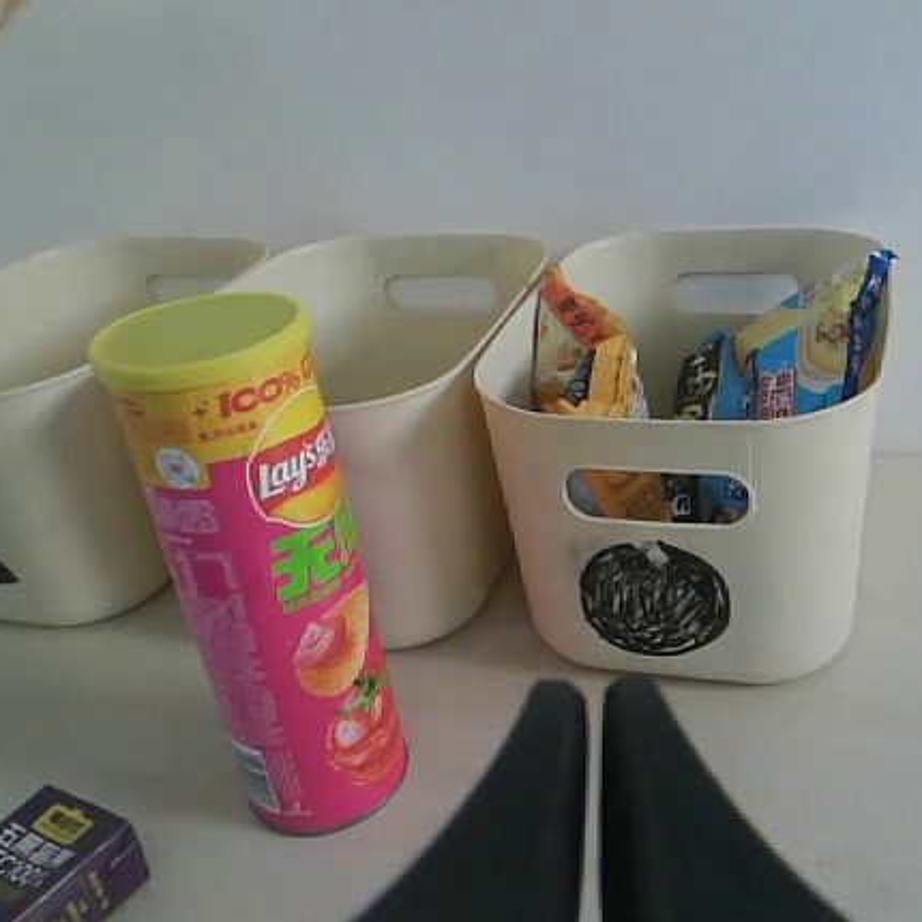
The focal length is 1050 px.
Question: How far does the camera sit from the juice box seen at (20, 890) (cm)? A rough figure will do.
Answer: 39 cm

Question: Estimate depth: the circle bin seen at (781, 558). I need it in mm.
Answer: 440 mm

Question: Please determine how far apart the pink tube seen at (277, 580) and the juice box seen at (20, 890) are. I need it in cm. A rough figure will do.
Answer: 15 cm

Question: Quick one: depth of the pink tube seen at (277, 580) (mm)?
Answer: 375 mm

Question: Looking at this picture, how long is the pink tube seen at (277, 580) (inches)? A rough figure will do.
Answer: 9 in

